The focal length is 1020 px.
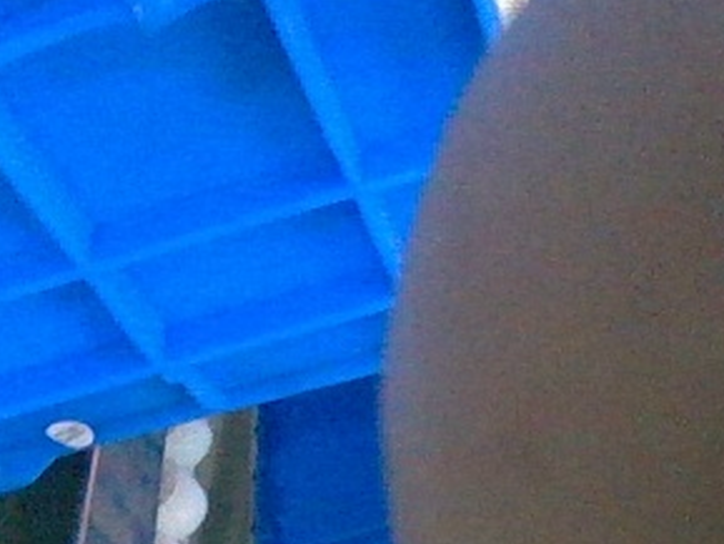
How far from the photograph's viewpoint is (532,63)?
6.3cm

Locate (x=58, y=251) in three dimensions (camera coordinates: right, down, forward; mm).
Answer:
(-44, -3, 153)

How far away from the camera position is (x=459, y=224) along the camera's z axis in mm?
63

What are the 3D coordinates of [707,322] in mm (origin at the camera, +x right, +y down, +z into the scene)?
(17, 2, 50)

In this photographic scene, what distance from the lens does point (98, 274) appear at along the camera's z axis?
15.3cm

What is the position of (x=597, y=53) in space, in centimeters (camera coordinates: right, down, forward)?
(1.4, -1.2, 5.9)

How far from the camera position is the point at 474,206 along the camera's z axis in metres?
0.06

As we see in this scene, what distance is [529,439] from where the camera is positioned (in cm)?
5.5

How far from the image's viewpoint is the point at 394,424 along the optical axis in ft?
0.22

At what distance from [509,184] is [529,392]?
13 millimetres

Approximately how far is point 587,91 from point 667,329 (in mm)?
15

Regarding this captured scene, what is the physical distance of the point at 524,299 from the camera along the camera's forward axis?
0.187ft

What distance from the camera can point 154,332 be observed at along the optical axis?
166mm

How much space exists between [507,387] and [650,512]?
0.01 meters

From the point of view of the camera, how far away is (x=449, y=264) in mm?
63
